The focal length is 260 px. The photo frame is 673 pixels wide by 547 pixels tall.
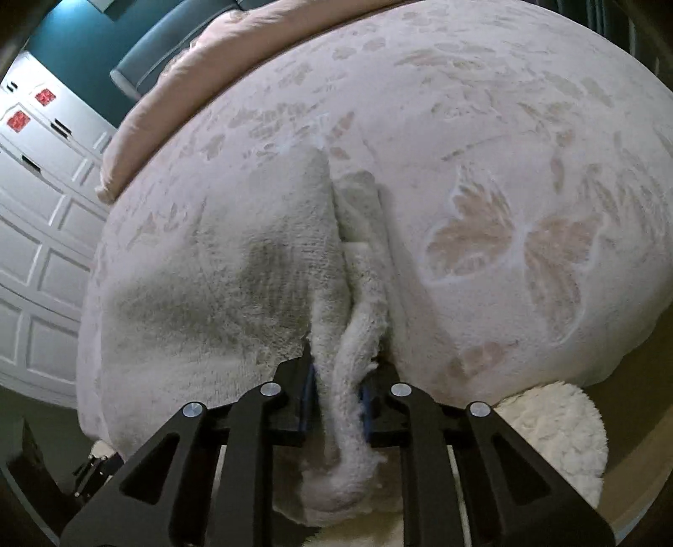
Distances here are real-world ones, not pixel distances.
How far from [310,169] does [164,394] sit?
156 millimetres

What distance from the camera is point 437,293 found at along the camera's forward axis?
0.465ft

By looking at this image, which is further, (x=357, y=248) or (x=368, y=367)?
(x=357, y=248)

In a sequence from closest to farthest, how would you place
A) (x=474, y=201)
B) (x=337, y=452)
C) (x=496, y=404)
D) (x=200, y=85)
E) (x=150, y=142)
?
(x=337, y=452), (x=496, y=404), (x=474, y=201), (x=200, y=85), (x=150, y=142)

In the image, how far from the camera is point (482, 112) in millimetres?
177

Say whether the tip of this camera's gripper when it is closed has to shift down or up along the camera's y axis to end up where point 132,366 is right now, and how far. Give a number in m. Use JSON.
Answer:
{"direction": "down", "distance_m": 0.025}

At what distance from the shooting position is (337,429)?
77 millimetres

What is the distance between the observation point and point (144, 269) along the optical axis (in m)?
0.14

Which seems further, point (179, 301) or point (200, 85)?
point (200, 85)

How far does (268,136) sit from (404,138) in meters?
0.20

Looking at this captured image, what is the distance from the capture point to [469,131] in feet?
0.57

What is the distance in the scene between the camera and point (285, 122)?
31.1cm

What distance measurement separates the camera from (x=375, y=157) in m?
0.21

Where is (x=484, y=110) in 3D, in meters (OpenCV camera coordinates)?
(0.138, -0.152, 0.177)

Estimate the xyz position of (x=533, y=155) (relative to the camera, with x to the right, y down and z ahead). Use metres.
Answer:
(0.152, -0.091, 0.140)

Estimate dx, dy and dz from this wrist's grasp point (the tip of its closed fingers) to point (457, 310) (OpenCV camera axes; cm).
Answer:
(6.7, -1.6, 0.4)

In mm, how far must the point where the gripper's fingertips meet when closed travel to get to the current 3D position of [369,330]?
38

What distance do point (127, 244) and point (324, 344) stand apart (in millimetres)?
600

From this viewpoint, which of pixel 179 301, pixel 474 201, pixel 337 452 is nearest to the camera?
pixel 337 452

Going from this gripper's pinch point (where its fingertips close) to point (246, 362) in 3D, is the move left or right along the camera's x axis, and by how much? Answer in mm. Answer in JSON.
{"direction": "left", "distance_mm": 46}

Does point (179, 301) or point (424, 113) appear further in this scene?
point (424, 113)

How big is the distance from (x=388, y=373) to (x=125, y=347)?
0.17m

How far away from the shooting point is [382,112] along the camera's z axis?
23.0cm

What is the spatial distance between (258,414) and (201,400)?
0.236 feet

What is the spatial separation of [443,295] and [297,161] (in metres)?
0.12

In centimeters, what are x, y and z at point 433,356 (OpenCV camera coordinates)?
(5.3, 4.5, 13.0)

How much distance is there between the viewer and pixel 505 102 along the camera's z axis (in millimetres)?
170
